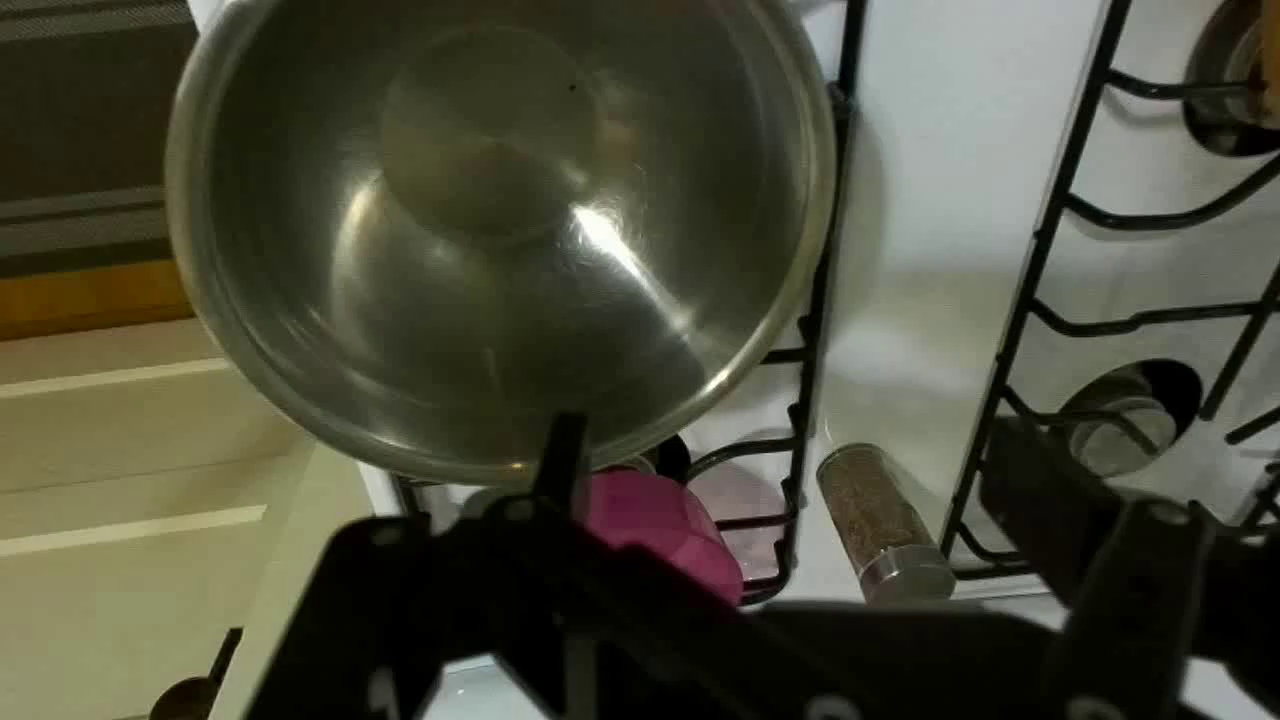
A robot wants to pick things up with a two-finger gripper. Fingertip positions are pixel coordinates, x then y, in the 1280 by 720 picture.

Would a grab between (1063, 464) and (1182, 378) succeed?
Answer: Yes

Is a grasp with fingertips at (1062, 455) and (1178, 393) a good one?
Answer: Yes

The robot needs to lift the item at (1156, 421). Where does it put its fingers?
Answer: [[1067, 453], [1167, 381]]

